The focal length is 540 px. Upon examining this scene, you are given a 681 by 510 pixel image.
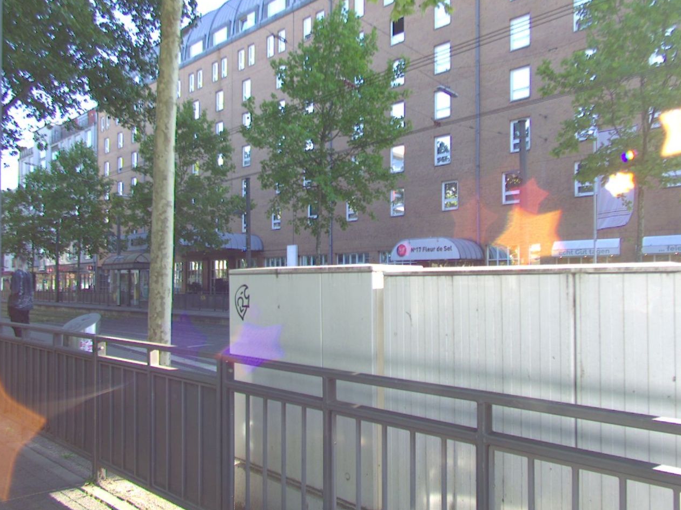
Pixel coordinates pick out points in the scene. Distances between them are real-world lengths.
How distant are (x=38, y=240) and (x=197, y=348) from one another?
40.8 m

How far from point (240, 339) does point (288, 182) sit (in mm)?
7200

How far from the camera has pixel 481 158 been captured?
103 feet

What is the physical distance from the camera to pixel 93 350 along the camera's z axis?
218 inches

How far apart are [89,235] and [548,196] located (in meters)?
28.8

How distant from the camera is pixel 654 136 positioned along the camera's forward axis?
560 inches

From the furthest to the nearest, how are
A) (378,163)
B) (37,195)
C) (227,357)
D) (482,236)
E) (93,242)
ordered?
(37,195), (93,242), (482,236), (378,163), (227,357)

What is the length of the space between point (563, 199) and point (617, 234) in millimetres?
3127

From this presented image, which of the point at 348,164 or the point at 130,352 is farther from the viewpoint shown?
the point at 348,164

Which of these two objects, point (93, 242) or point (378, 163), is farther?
point (93, 242)

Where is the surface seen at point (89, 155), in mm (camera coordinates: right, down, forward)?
(-18587, -7107, 39644)

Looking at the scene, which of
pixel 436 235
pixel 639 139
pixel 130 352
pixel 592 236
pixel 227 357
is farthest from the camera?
pixel 436 235

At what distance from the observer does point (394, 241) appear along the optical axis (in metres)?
35.2

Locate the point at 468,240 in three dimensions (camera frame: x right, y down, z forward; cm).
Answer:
(740, -80, 3157)

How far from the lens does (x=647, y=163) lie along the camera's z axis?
1286cm

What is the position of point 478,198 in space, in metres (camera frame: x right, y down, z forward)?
(7.92, -3.14, 31.33)

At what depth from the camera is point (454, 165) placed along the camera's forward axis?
32.5 m

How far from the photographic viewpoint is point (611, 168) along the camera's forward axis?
14.8 m

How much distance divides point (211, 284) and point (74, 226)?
44.9ft

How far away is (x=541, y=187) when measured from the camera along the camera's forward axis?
28947 mm

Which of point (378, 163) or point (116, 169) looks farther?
point (116, 169)

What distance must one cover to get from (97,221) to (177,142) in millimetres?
37949

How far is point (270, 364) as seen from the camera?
11.0 meters
